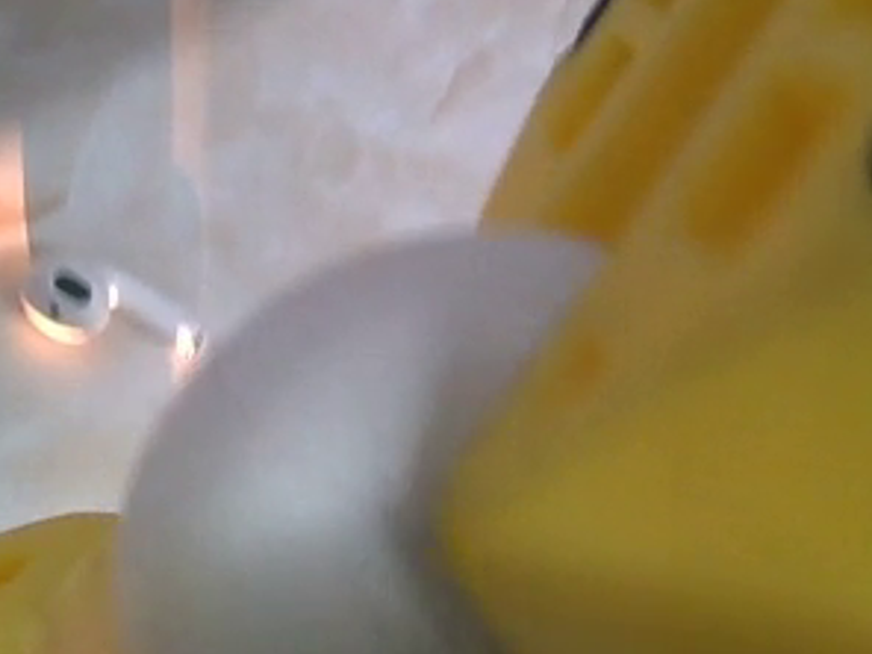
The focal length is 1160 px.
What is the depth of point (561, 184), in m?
0.086
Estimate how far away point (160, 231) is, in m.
0.214
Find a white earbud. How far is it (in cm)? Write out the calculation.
Location: (75, 296)
Edge pixels: (22, 292), (198, 328)
Span in the image = √((198 - 22)² + (328 - 292)²) = 180 px
Actual span ≈ 3.1 cm
Distance from the camera = focal length · actual span / span in the image = 1160 · 3.1 / 180 = 20.0 cm
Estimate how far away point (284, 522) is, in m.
0.066
